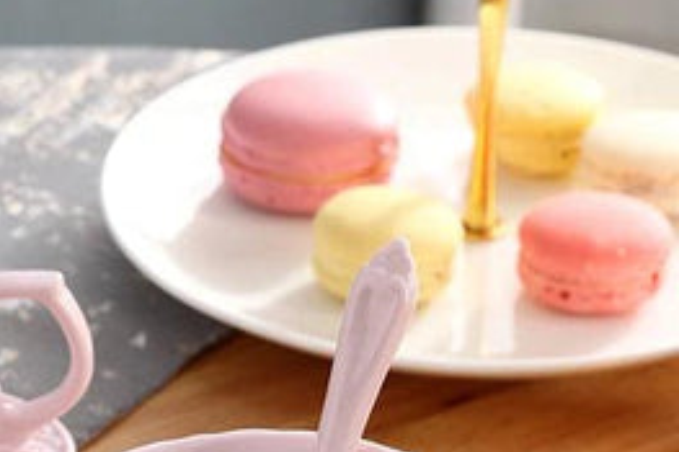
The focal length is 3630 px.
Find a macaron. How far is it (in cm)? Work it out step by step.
Location: (305, 138)
Edges: (220, 156), (396, 120)
Size in the image = √((396 - 220)² + (156 - 120)²) = 180 px
Actual size ≈ 5.0 cm
Distance from the camera = focal length × actual size / size in the image = 3630 × 5.0 / 180 = 100.8 cm
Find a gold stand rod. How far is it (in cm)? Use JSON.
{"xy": [486, 109], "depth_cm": 99.3}
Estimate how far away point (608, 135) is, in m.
1.014
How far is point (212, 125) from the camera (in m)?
1.064
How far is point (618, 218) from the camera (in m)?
0.954
